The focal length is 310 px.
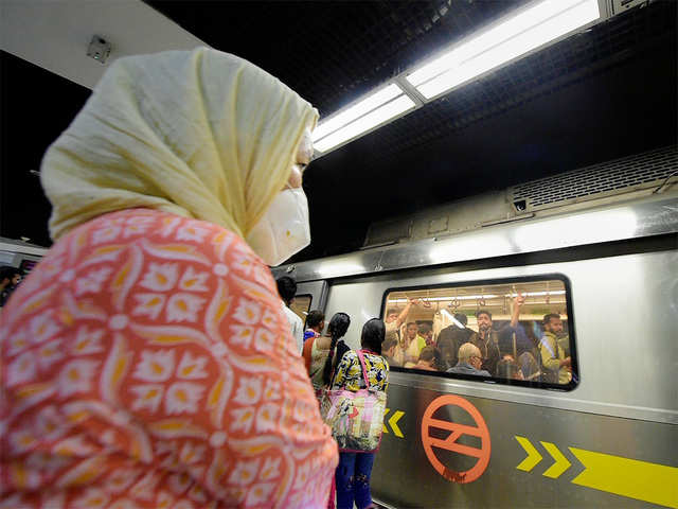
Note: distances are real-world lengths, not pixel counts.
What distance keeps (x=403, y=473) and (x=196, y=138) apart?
2548mm

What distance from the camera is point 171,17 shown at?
200 cm

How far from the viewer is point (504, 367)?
2.07m

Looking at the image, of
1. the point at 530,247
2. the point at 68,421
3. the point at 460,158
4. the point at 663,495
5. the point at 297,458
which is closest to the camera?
the point at 68,421

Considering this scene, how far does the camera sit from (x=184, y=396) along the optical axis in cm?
36

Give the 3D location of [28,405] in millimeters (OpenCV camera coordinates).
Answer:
(-314, 152, 314)

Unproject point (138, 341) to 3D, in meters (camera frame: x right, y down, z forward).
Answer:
(-0.23, 0.10, 0.35)

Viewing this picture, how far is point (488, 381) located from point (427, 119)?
7.44 ft

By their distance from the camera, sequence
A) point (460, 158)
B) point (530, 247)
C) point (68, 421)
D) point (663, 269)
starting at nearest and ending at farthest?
point (68, 421), point (663, 269), point (530, 247), point (460, 158)

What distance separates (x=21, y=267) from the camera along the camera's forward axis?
19.2 feet

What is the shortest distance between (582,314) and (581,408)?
53cm

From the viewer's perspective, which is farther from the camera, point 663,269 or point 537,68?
point 537,68

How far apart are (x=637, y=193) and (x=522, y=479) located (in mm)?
2247

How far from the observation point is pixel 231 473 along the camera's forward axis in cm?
36

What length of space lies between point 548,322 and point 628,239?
2.14 feet

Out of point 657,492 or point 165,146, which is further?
point 657,492

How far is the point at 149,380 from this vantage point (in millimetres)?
346

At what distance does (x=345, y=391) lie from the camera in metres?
2.07

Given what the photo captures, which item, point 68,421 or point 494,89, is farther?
point 494,89

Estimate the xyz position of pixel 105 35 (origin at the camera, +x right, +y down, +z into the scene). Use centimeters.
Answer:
(-153, -143, 204)

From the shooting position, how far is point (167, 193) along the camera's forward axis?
488 millimetres

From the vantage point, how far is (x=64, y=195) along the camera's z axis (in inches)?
18.1

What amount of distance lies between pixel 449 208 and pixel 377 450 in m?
2.52
